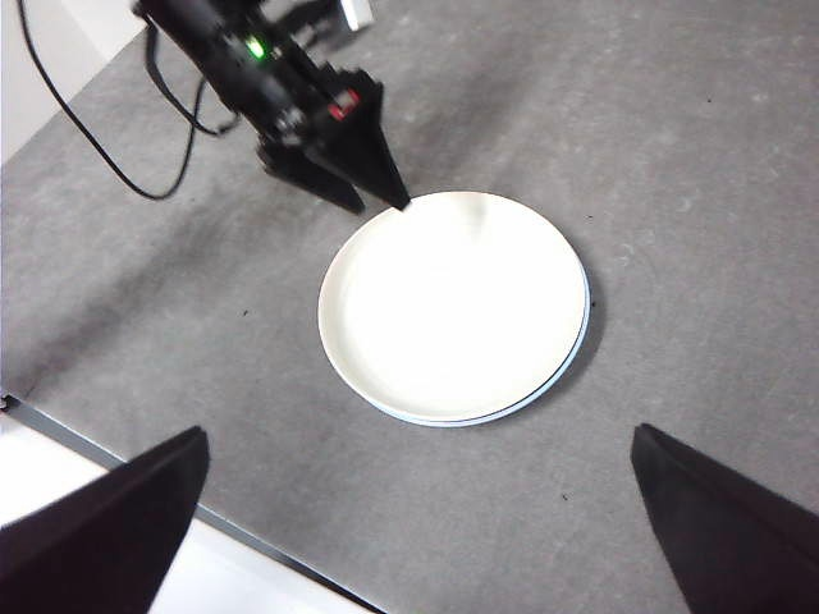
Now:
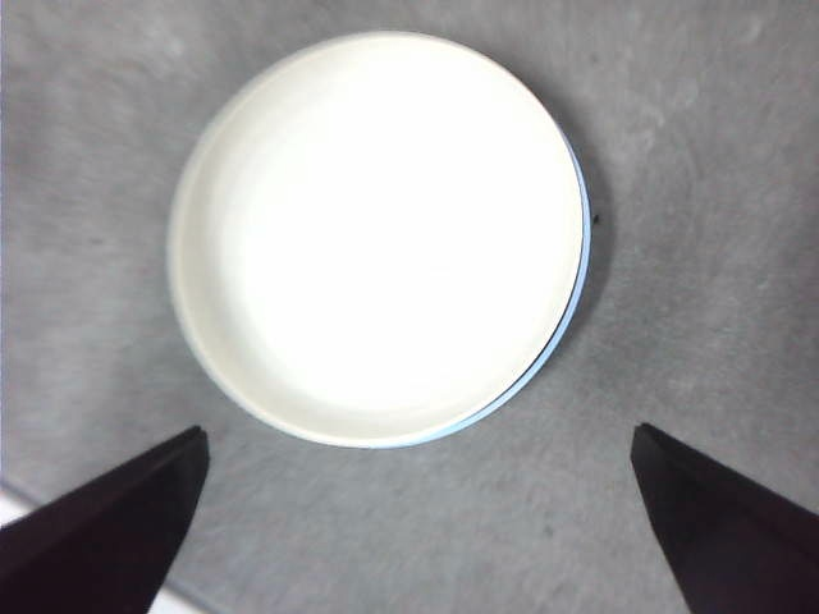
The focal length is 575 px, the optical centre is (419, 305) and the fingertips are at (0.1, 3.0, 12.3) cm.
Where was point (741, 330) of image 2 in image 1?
[689, 369]
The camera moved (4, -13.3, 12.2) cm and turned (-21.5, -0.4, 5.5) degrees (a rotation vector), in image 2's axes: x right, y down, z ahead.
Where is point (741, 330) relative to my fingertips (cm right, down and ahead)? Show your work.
In image 1: (689, 369)
Lens distortion: small
Corrected for the turn = (689, 369) rotated by (21.5, 0.4, -5.5) degrees = (699, 121)
Disparity in y = 121 - 330 = -209 px
Pixels from centre = 121 - 305 = -184 px
Depth = (focal length · move down - pixels from centre · move ahead) / disparity = (575 · (-13.3) - (-184) · 12.2) / (-209) = (-7647.5 - (-2244.8)) / (-209) = -5402.7 / (-209) = 25.9 cm
Right of the camera = (x - centre x) · depth / focal length = (741 - 419) · 25.9 / 575 = 14.5 cm
Down from the camera = (y - centre y) · depth / focal length = (330 - 305) · 25.9 / 575 = 1.1 cm
Offset = (right, down, depth) - fingertips = (14.5, 1.1, 25.9) - (0.1, 3.0, 12.3) = (14.4, -1.9, 13.6) cm
Between the fingers? no
